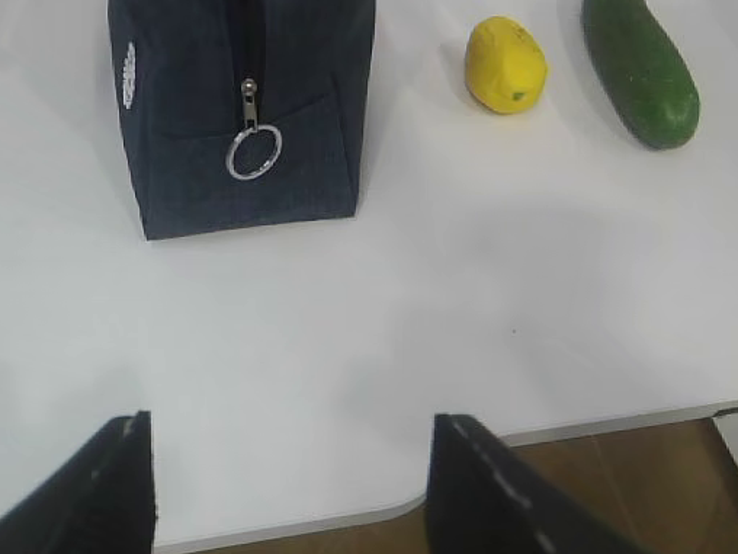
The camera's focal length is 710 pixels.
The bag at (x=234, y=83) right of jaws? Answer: Nope
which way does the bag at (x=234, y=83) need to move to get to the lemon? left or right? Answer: Right
